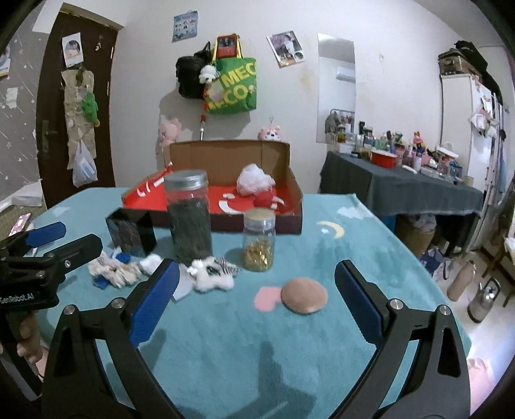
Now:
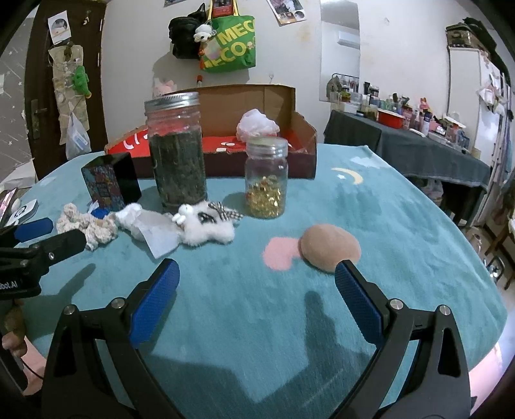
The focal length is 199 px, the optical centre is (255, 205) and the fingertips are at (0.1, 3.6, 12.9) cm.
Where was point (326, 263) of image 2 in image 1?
[299, 307]
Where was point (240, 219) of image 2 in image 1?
[238, 272]
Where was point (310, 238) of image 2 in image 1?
[289, 288]
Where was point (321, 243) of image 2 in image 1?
[297, 293]
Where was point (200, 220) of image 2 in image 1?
[208, 272]
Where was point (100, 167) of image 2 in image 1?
[124, 220]
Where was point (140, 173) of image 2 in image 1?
[154, 222]
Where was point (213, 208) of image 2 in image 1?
[218, 263]
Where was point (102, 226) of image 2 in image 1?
[129, 271]
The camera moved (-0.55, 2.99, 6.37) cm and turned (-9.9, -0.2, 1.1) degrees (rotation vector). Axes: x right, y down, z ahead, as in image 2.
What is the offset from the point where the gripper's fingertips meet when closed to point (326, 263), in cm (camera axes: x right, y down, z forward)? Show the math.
Match in image 1: (299, 307)
Lens distortion: large, but it mostly cancels out here
Without the rotation = (299, 307) rotated by (9.9, 0.2, -1.1) degrees = (298, 266)
Shift in x = 298 − 326 = -28 px
Pixels from centre = 298 − 255 = 43 px
Depth = (focal length × move right − pixels from centre × move ahead) ÷ shift = (199 × (-0.55) − 43 × 6.37) ÷ (-28) = (-109.45 − 273.91) ÷ (-28) = -383.36 ÷ (-28) = 13.7 cm
Right of the camera ≈ 5.3 cm
Down from the camera ≈ 4.3 cm
Offset = (right, down, depth) − fingertips = (5.3, 4.3, 13.7) − (0.1, 3.6, 12.9) = (5.2, 0.7, 0.8) cm
Would closing now pinch that exact spot? no
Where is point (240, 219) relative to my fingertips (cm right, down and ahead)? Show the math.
Match in image 1: (238, 272)
Lens distortion: too large to triangulate
Estimated depth ≈ 19.0 cm
Right of the camera = (x − centre x) × depth ÷ focal length = (240 − 255) × 19.0 ÷ 199 = -1.4 cm
Down from the camera = (y − centre y) × depth ÷ focal length = (219 − 205) × 19.0 ÷ 199 = 1.3 cm
Offset = (right, down, depth) − fingertips = (-1.4, 1.3, 19.0) − (0.1, 3.6, 12.9) = (-1.5, -2.3, 6.1) cm
Would closing now pinch that exact spot? no
